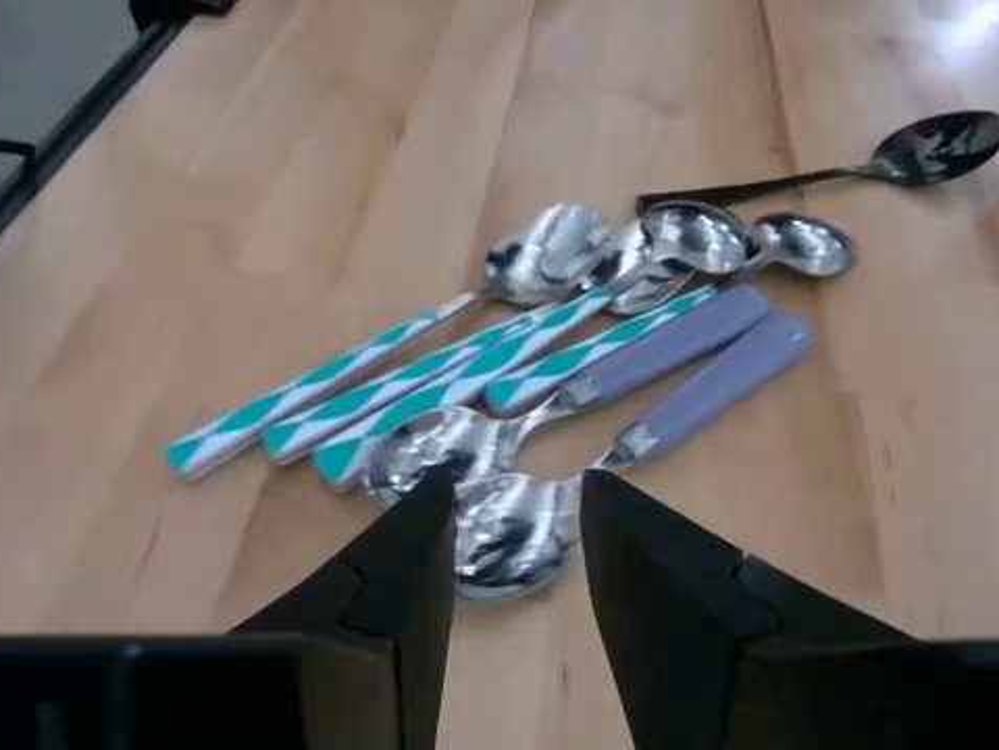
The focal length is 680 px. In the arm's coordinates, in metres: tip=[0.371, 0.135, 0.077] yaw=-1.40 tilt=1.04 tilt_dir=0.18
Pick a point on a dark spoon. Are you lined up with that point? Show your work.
Dark spoon: at (948, 144)
Where the gripper would land if lowered vertically: (506, 661)
Offset right in the image ≈ 0.203 m
Offset up in the image ≈ 0.216 m
Image right, in the arm's axes = (cos(yaw), sin(yaw)) = (cos(-1.40), sin(-1.40)) = (0.170, -0.985)
Image up, in the arm's axes = (-sin(yaw), cos(yaw)) = (0.985, 0.170)
Move = offset right × image right + offset up × image up = 0.203 × (0.170, -0.985) + 0.216 × (0.985, 0.170) = (0.247, -0.163) m
Goal = tip + move = (0.371, 0.135) + (0.247, -0.163) = (0.618, -0.028) m
Length of the move = √(0.247² + (-0.163)²) = 0.296 m
Lined up (within 0.02 m)? 0.296 ≥ 0.02, so no
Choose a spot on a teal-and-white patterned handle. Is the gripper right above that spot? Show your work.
Teal-and-white patterned handle: at (192, 455)
Where the gripper would land if lowered vertically: (506, 661)
Offset right in the image ≈ -0.096 m
Offset up in the image ≈ 0.058 m
Image right, in the arm's axes = (cos(yaw), sin(yaw)) = (cos(-1.40), sin(-1.40)) = (0.170, -0.985)
Image up, in the arm's axes = (-sin(yaw), cos(yaw)) = (0.985, 0.170)
Move = offset right × image right + offset up × image up = -0.096 × (0.170, -0.985) + 0.058 × (0.985, 0.170) = (0.041, 0.104) m
Goal = tip + move = (0.371, 0.135) + (0.041, 0.104) = (0.412, 0.239) m
Length of the move = √(0.041² + 0.104²) = 0.112 m
Lined up (within 0.02 m)? 0.112 ≥ 0.02, so no
